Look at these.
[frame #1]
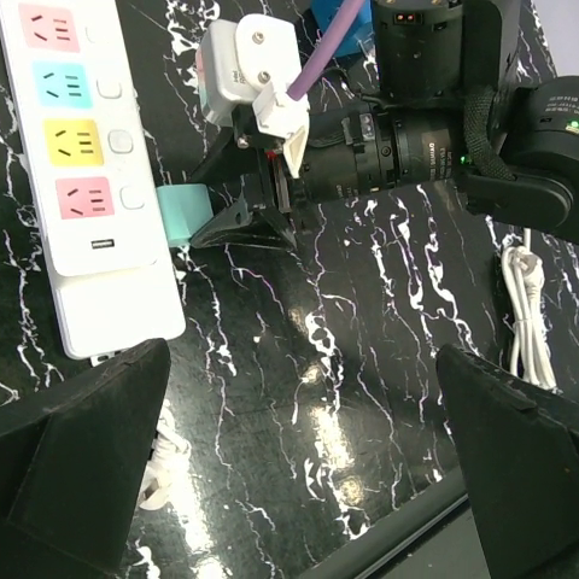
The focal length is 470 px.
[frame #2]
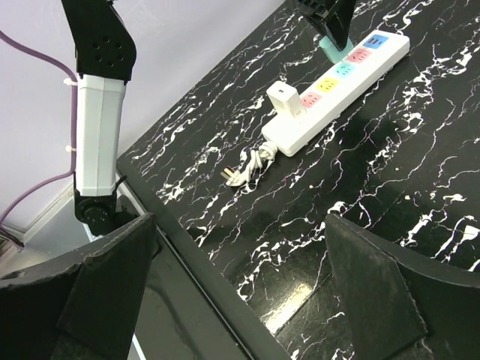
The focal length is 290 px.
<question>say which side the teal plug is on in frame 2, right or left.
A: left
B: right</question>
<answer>B</answer>
